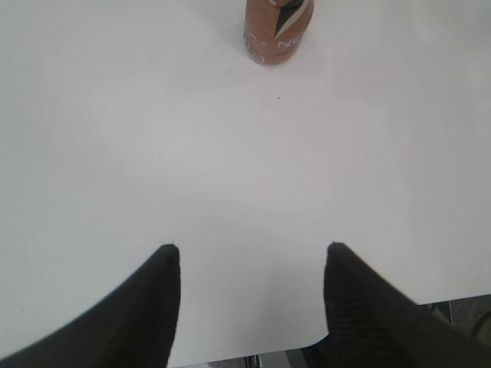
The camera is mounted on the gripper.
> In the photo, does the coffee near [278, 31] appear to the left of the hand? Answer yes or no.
No.
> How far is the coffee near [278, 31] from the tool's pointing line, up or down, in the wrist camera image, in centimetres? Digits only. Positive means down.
-6.9
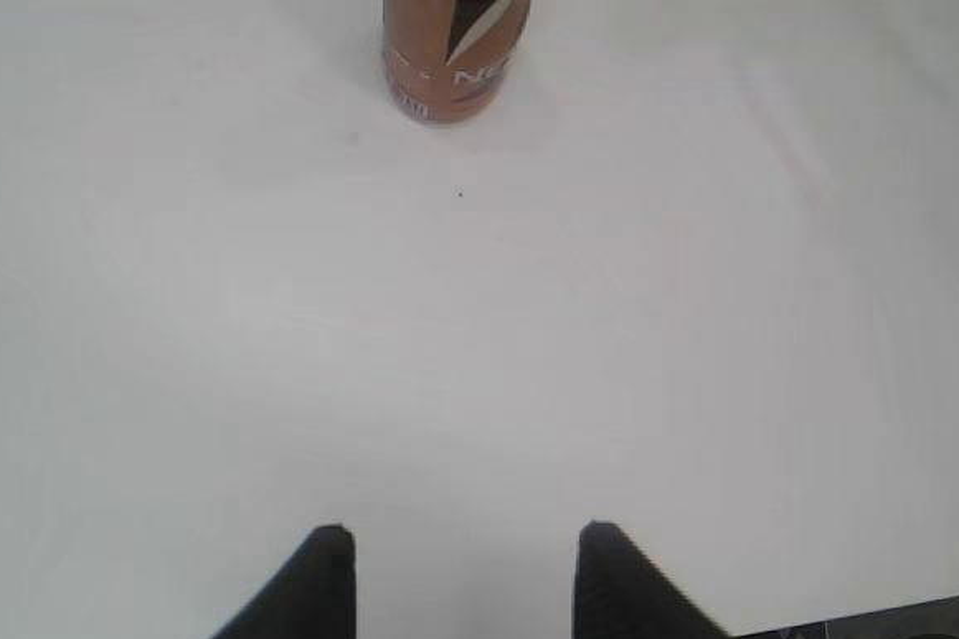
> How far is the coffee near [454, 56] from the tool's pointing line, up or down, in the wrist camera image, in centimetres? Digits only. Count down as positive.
-7.2
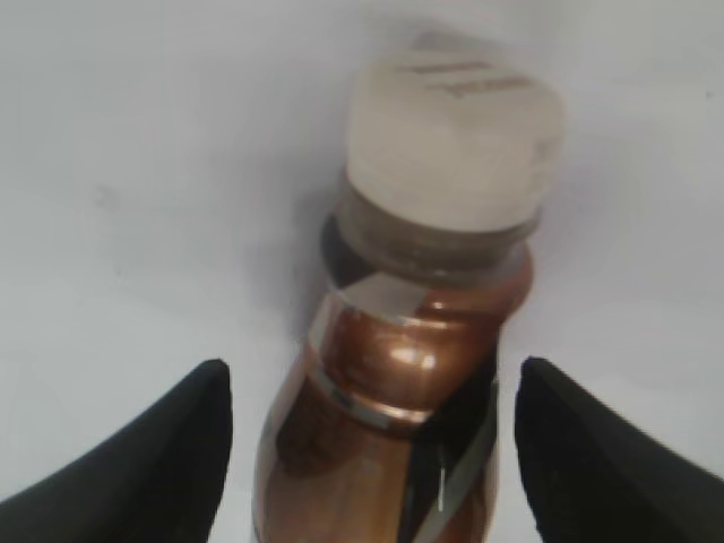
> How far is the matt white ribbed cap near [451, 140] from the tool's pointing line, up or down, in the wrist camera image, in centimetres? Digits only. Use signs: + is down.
-6.0
